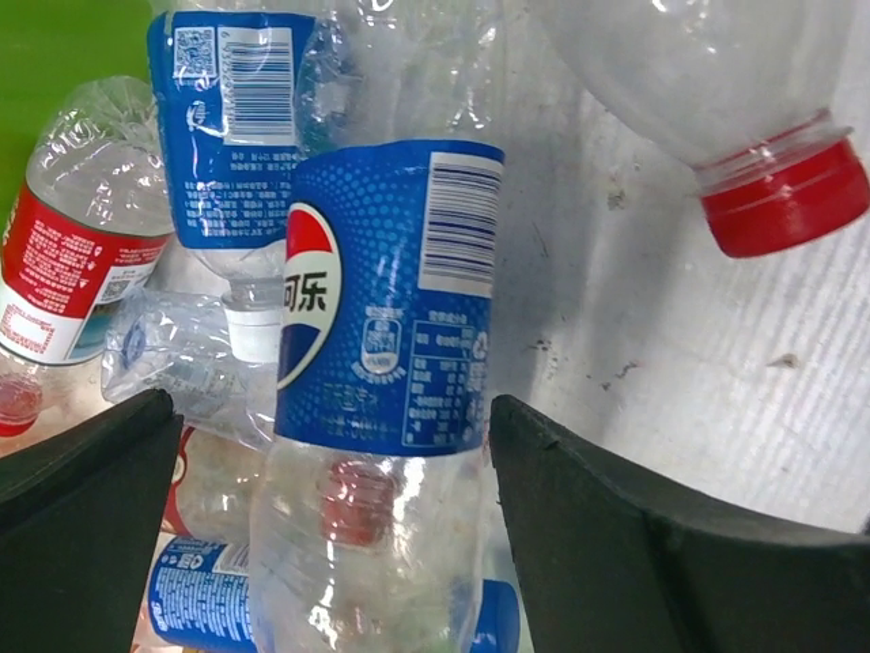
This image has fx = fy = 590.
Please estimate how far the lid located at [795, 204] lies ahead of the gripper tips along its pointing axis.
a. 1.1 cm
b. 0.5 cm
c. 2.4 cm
c. 2.4 cm
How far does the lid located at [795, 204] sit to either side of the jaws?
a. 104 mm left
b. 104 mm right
b. 104 mm right
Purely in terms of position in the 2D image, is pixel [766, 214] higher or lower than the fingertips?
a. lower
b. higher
b. higher
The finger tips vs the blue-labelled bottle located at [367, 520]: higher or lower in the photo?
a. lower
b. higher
b. higher
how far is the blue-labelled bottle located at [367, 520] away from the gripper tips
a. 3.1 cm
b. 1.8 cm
a. 3.1 cm
